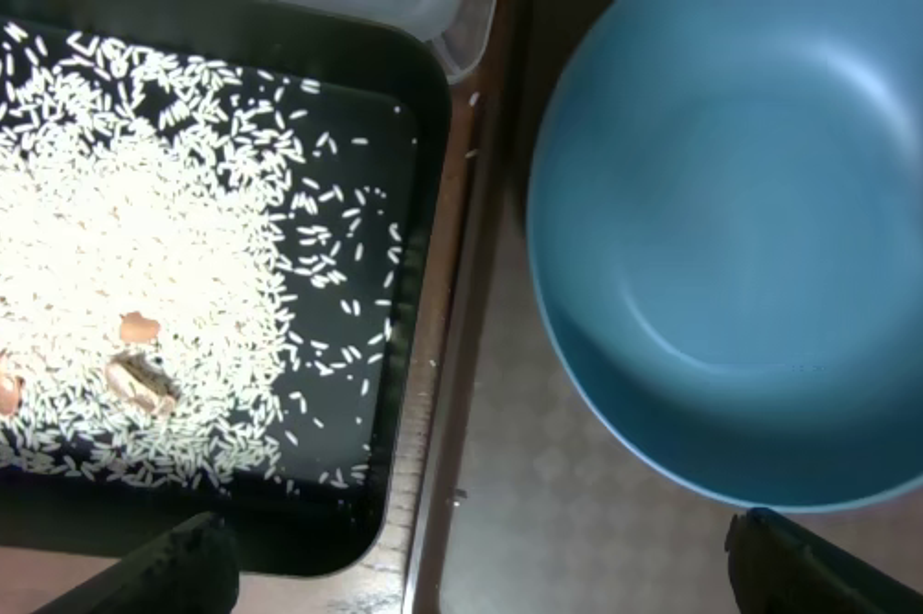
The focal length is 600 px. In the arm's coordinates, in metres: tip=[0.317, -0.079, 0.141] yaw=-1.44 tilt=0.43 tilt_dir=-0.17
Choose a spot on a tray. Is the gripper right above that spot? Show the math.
Tray: pixel (304, 523)
Going straight down, the gripper lands at: (426, 399)
Gap right in the image ≈ -0.049 m
Gap up in the image ≈ -0.049 m
Image right, in the arm's axes = (cos(yaw), sin(yaw)) = (cos(-1.44), sin(-1.44)) = (0.130, -0.991)
Image up, in the arm's axes = (-sin(yaw), cos(yaw)) = (0.991, 0.130)
Move = gap right × image right + gap up × image up = -0.049 × (0.130, -0.991) + (-0.049) × (0.991, 0.130) = (-0.055, 0.042) m
Goal = tip + move = (0.317, -0.079) + (-0.055, 0.042) = (0.262, -0.037) m
Length of the move = √((-0.055)² + 0.042²) = 0.069 m
Lined up (within 0.02 m)? 0.069 ≥ 0.02, so no
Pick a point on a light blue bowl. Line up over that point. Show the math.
Light blue bowl: pixel (787, 138)
Going straight down, the gripper lands at: (426, 399)
Gap right in the image ≈ 0.151 m
Gap up in the image ≈ 0.109 m
Image right, in the arm's axes = (cos(yaw), sin(yaw)) = (cos(-1.44), sin(-1.44)) = (0.130, -0.991)
Image up, in the arm's axes = (-sin(yaw), cos(yaw)) = (0.991, 0.130)
Move = gap right × image right + gap up × image up = 0.151 × (0.130, -0.991) + 0.109 × (0.991, 0.130) = (0.128, -0.135) m
Goal = tip + move = (0.317, -0.079) + (0.128, -0.135) = (0.445, -0.214) m
Length of the move = √(0.128² + (-0.135)²) = 0.186 m
Lined up already (within 0.02 m)? 0.186 ≥ 0.02, so no
